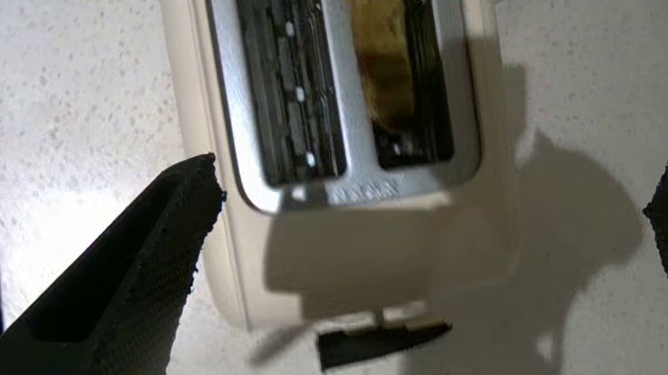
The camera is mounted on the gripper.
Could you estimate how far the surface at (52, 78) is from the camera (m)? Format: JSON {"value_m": 0.347}
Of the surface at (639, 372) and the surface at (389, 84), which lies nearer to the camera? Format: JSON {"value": "surface at (389, 84)"}
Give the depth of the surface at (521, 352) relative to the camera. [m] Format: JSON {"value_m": 0.361}
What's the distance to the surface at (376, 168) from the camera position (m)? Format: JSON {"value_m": 0.183}
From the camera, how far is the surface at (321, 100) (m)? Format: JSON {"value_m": 0.185}
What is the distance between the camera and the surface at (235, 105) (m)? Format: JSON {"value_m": 0.185}
